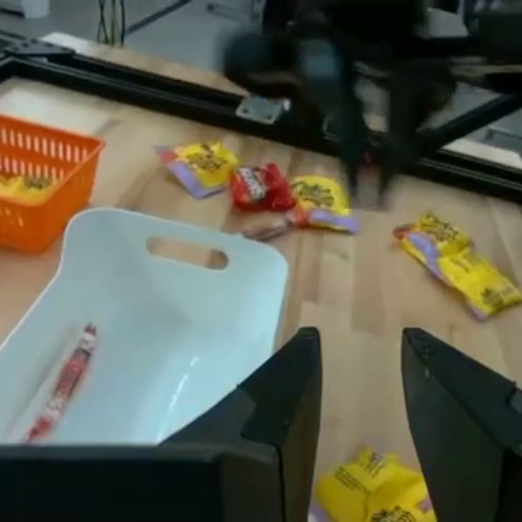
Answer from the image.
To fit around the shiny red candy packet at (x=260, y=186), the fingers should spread six centimetres.
